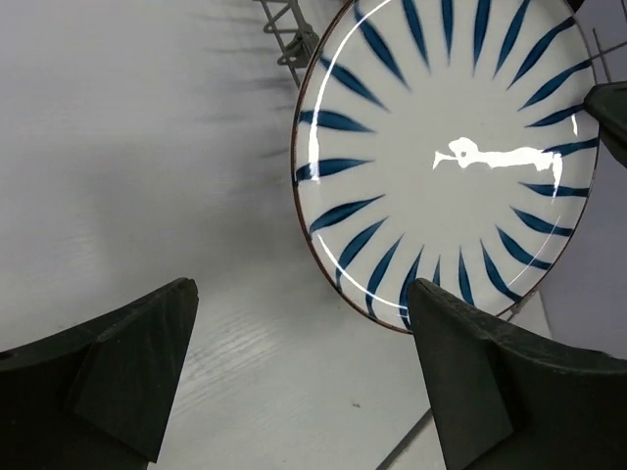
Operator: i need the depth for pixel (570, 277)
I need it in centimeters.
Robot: 75.3
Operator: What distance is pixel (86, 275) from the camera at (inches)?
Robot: 9.2
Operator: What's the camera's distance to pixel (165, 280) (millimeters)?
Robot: 266
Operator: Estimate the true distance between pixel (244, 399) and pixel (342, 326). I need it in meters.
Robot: 0.126
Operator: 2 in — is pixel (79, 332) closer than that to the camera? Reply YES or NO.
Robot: NO
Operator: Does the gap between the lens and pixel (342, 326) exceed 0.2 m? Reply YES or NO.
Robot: YES
